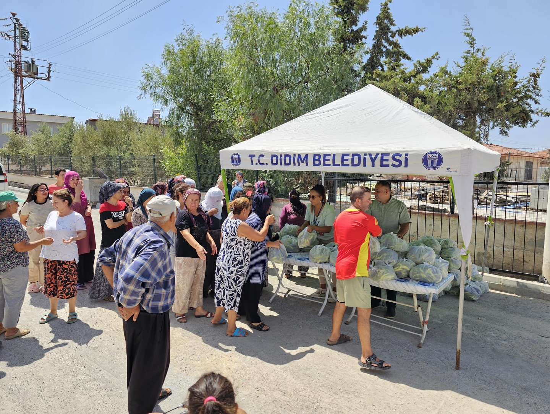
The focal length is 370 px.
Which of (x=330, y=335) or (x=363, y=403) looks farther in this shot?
(x=330, y=335)

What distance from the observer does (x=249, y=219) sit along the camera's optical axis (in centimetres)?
452

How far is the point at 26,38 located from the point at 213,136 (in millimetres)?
36582

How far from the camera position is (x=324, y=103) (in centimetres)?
1101

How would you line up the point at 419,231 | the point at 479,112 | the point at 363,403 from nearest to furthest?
the point at 363,403 → the point at 419,231 → the point at 479,112

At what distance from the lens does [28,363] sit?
3746 mm

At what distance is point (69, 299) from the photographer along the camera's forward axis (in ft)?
15.3

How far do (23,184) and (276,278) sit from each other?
87.0ft

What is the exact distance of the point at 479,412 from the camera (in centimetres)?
310

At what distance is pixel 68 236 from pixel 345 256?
3385 millimetres

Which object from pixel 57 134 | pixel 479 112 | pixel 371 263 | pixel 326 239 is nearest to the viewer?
pixel 371 263

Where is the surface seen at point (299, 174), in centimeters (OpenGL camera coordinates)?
(74, 97, -1116)

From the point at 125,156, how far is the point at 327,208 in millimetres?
14737

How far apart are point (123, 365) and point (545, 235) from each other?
6955 millimetres

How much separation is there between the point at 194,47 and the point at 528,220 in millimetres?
12408

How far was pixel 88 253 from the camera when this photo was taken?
604cm

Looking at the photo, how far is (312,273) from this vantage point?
6840 mm

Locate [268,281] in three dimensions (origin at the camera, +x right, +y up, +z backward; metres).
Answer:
(-0.11, -1.36, -6.70)

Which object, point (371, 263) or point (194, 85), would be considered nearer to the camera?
point (371, 263)

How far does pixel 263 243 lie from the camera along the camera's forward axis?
4672mm

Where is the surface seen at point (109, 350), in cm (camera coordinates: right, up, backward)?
(-183, -158, -406)

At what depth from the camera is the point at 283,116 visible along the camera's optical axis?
36.4 ft

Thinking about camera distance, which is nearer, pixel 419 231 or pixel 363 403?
pixel 363 403
